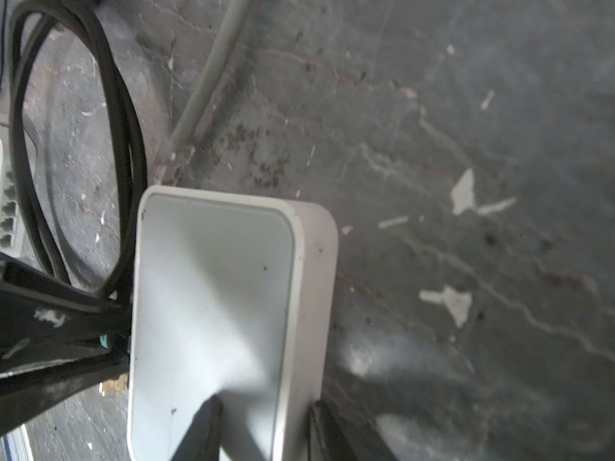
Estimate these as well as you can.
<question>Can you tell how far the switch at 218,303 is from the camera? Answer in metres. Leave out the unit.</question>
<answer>0.089</answer>
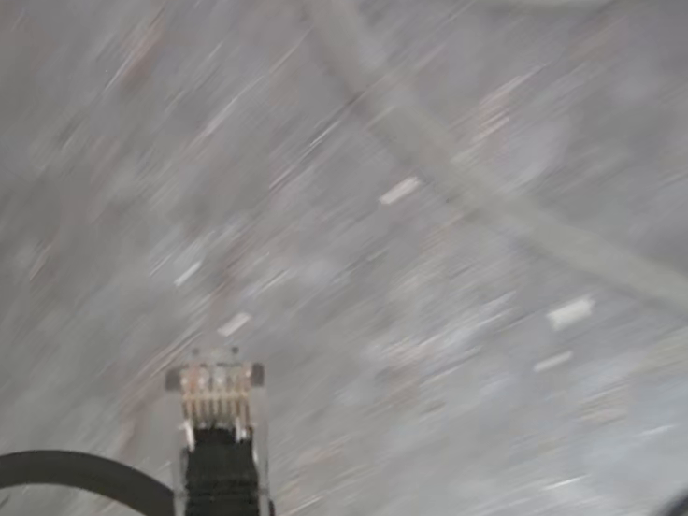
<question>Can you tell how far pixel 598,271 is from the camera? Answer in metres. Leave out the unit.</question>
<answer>0.230</answer>
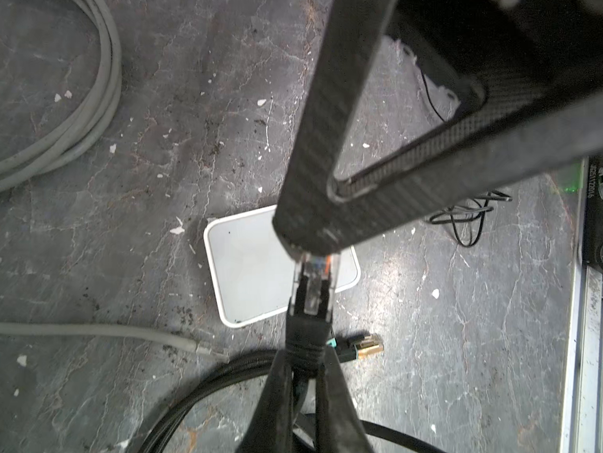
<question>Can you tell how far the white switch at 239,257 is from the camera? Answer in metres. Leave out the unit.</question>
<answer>0.184</answer>
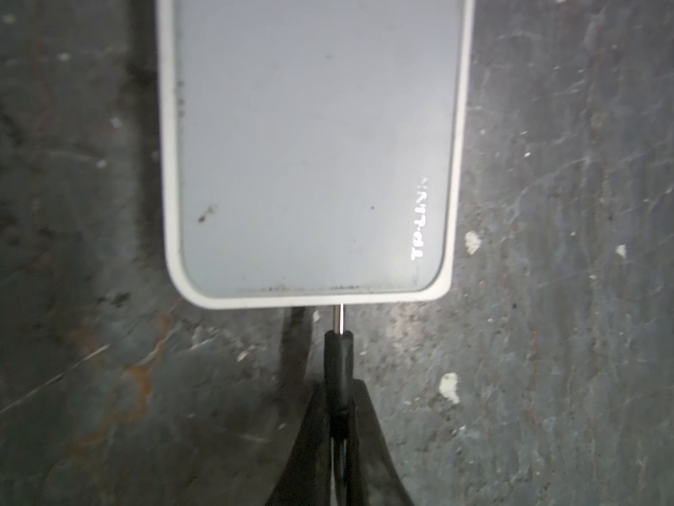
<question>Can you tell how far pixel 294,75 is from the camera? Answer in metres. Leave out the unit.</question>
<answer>0.068</answer>
